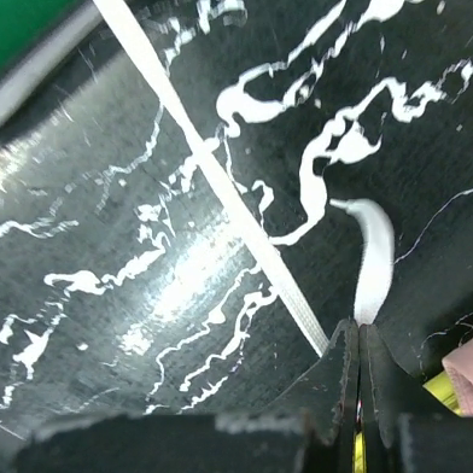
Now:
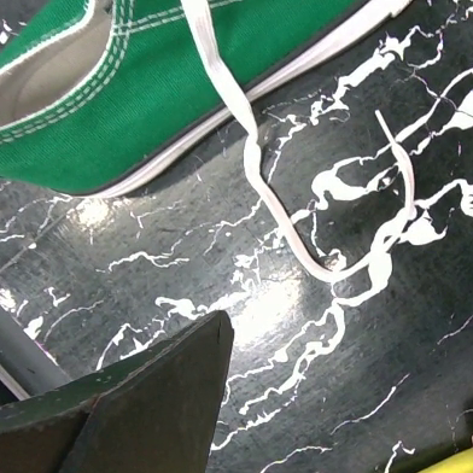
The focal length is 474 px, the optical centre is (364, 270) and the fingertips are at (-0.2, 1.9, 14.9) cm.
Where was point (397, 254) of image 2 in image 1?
[331, 176]
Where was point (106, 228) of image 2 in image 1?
out of view
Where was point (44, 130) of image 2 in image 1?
out of view
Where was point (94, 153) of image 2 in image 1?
out of view
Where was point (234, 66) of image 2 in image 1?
out of view
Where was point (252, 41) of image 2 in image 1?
out of view
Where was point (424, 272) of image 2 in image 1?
[363, 192]
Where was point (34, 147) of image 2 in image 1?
out of view
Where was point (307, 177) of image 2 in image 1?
[208, 99]
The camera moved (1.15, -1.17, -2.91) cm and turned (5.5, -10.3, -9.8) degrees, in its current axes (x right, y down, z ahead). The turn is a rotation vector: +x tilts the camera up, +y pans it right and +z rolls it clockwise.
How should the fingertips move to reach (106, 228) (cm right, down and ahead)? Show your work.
Same point in image 1: out of view, so can't triangulate
Depth by eye ≈ 24.3 cm
Right of the camera = (x - centre x) · depth / focal length = (106 - 364) · 24.3 / 474 = -13.2 cm
Down from the camera = (y - centre y) · depth / focal length = (228 - 270) · 24.3 / 474 = -2.2 cm
Offset = (right, down, depth) - fingertips = (-13.2, -2.2, 24.3) - (-0.2, 1.9, 14.9) = (-13.0, -4.1, 9.4) cm
Between the fingers? no
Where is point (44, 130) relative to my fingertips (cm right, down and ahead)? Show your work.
Same point in image 1: out of view, so can't triangulate
Depth by eye ≈ 17.9 cm
Right of the camera ≈ -12.3 cm
Down from the camera ≈ -5.3 cm
Offset = (right, down, depth) - fingertips = (-12.3, -5.3, 17.9) - (-0.2, 1.9, 14.9) = (-12.1, -7.2, 3.0) cm
Between the fingers? no
